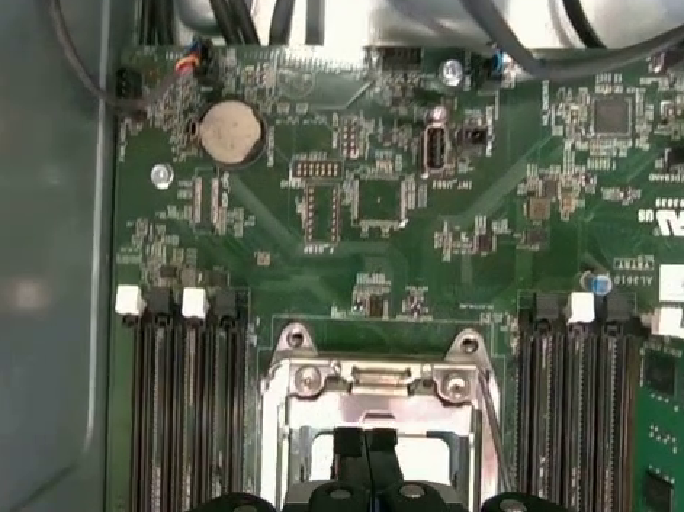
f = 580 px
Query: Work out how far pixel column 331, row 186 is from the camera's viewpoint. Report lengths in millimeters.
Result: I'd say 188 millimeters.
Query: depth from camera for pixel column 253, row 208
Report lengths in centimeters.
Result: The camera is 18.9 centimeters from pixel column 253, row 208.
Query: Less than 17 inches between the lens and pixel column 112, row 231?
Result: Yes
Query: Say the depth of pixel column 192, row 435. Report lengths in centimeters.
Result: 19.0 centimeters from the camera.
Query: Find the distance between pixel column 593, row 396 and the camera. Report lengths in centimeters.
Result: Its depth is about 18.3 centimeters.
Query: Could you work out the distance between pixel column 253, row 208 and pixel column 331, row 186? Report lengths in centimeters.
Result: My estimate is 2.7 centimeters.
